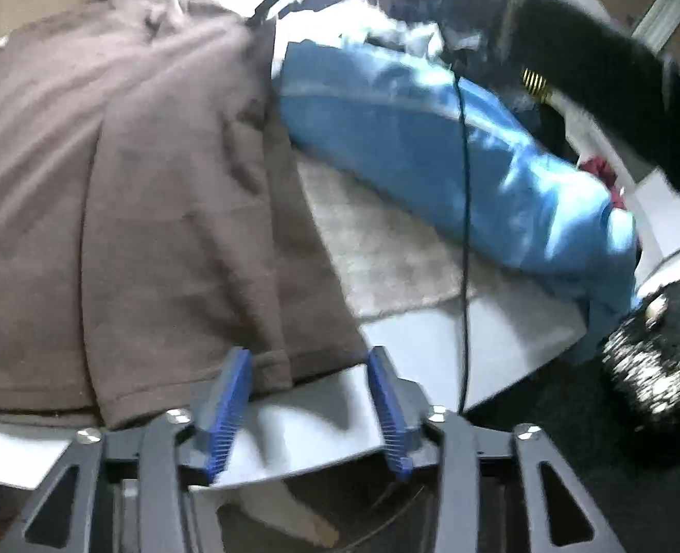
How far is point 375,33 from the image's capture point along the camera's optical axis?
22.9 cm

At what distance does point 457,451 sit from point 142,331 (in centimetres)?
14.1

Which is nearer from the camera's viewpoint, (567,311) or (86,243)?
(86,243)

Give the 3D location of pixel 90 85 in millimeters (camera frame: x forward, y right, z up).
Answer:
(166, -205, 161)

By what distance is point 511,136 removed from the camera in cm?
19.5

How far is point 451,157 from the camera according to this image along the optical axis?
19.8cm

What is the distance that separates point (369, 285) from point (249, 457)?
124mm

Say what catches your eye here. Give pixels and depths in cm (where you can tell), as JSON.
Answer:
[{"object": "blue garment", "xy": [441, 154], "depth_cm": 19.8}, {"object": "thin black cable", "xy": [465, 231]}, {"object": "brown garment", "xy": [107, 189], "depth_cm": 14.4}, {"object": "white tabletop", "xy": [313, 416]}, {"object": "dark sleeve", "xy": [622, 92]}]

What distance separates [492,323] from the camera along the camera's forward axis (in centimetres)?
21.7

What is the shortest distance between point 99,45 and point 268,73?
0.212 metres

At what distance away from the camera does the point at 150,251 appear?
5.67 inches

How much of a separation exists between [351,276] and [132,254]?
0.129 m

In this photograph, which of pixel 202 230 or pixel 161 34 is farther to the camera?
pixel 161 34

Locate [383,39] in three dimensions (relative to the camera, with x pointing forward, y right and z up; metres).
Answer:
(0.227, 0.045, 0.213)

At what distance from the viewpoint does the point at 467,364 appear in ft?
0.645

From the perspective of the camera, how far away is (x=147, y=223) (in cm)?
14.8

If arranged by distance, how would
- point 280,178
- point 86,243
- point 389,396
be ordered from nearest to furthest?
point 389,396, point 86,243, point 280,178

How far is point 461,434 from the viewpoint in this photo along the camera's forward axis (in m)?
0.068
